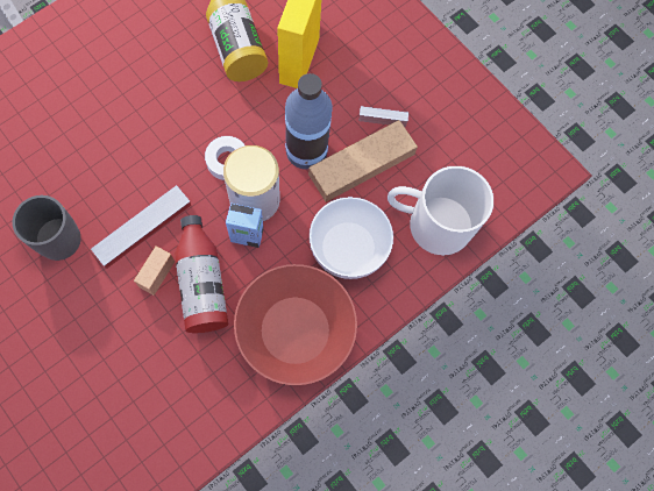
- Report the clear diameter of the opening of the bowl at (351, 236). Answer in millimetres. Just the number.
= 111
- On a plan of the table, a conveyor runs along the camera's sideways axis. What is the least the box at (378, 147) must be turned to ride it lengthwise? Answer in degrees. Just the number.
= 31
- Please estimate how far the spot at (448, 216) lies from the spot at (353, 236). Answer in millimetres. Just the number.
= 145
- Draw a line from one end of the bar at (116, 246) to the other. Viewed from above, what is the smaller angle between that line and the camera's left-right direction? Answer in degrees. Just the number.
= 41
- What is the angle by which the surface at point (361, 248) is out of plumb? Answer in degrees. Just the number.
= 90
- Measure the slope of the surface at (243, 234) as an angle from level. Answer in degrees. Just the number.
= 90
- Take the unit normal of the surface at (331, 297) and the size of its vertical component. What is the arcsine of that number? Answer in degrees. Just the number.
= 35
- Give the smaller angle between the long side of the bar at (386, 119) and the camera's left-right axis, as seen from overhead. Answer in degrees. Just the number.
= 8
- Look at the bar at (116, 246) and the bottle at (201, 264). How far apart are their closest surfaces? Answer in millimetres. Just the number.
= 23
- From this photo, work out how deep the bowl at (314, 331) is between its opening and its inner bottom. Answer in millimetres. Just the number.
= 47
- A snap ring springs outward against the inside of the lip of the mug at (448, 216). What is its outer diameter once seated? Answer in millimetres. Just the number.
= 88
